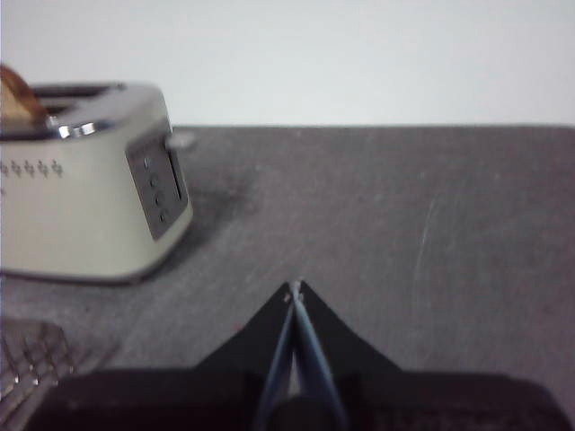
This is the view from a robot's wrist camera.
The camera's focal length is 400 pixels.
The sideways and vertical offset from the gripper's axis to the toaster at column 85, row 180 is 180 millimeters left and 27 millimeters down.
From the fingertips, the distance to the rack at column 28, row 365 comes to 336 millimeters.
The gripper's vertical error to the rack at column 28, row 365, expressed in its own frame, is 175 millimeters down.
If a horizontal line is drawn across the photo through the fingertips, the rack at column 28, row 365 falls below it.
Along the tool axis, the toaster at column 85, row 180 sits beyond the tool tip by 233 millimeters.
